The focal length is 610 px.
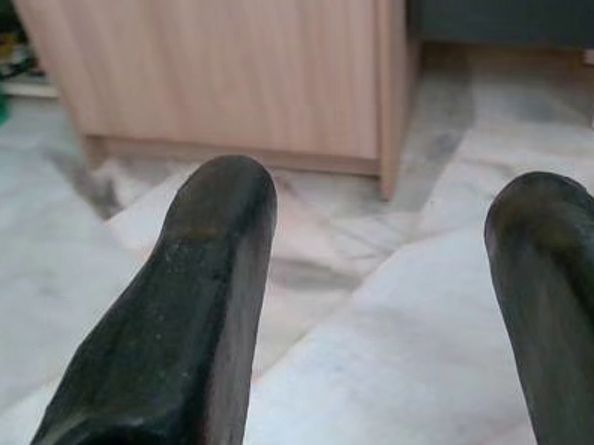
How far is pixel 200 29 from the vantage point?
0.846 metres

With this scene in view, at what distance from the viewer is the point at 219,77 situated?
897 mm

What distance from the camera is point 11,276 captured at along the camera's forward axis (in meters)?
0.956

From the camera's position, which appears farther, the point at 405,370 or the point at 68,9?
the point at 68,9

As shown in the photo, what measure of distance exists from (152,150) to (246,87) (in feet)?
0.858

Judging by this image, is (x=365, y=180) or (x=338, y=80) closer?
(x=338, y=80)

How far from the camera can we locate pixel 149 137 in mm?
1029

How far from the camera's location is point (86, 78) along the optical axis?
97.0 cm

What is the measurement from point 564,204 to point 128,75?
0.936 meters

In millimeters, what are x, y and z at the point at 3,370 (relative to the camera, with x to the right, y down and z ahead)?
(-392, 197, 846)

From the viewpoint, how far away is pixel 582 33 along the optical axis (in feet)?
2.801

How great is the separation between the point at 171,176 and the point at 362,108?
0.397 meters

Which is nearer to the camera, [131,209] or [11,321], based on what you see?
[11,321]

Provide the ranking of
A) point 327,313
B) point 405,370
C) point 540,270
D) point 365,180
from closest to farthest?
1. point 540,270
2. point 405,370
3. point 327,313
4. point 365,180

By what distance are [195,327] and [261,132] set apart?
2.971ft

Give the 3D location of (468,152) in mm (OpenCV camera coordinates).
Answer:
(306, -126, 1047)

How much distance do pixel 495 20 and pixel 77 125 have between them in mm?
718

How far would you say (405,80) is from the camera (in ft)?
3.208

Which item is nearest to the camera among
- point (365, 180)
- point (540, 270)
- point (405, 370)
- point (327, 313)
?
point (540, 270)

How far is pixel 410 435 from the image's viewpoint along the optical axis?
0.710m

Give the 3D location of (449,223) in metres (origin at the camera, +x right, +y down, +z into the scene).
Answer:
(0.239, 0.001, 0.932)

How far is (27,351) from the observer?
2.827 ft

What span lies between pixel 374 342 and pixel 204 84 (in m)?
0.457
